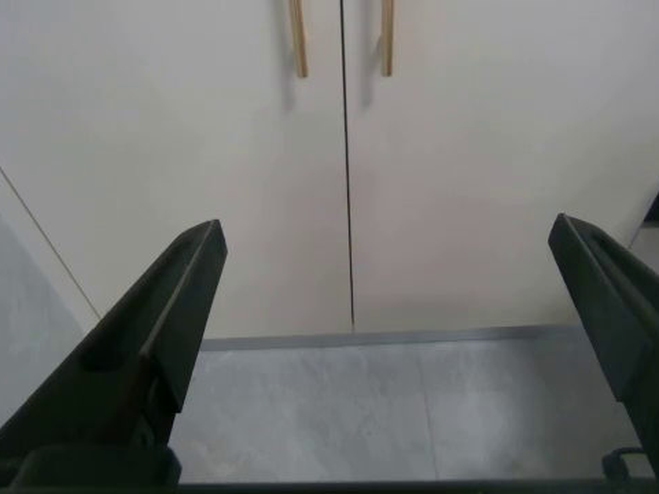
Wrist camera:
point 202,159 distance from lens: 50.1 cm
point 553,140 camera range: 49.0 cm
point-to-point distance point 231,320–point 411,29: 48.0 cm
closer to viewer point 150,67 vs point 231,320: point 150,67
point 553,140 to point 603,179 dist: 9.8 cm
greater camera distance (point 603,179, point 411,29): point 603,179
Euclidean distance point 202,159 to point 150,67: 10.5 cm
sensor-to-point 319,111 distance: 46.4 cm
